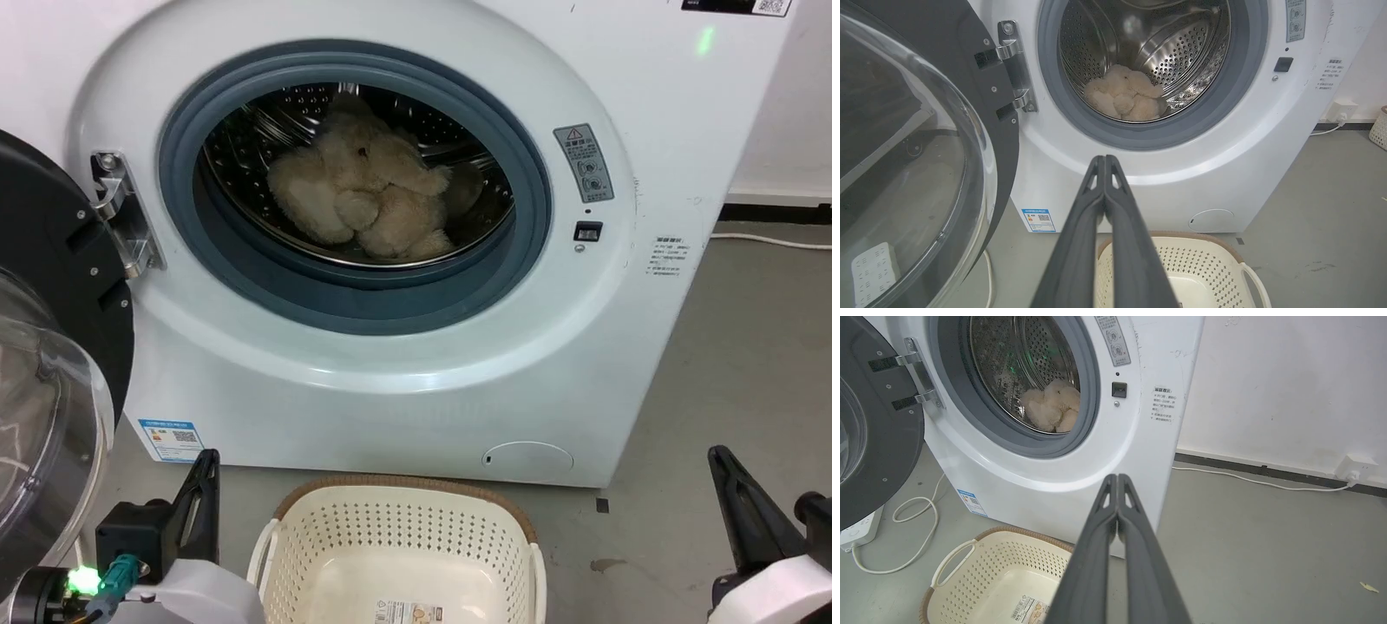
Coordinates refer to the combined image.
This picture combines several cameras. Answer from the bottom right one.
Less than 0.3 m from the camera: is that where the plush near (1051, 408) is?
no
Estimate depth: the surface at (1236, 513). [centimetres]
Maybe 73 cm.
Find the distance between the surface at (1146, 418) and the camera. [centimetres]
The surface at (1146, 418) sits about 31 cm away.
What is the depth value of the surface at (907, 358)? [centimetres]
Its depth is about 37 cm.
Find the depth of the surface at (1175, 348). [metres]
Close to 0.24 m.
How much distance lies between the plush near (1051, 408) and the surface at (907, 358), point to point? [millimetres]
Close to 305 mm.
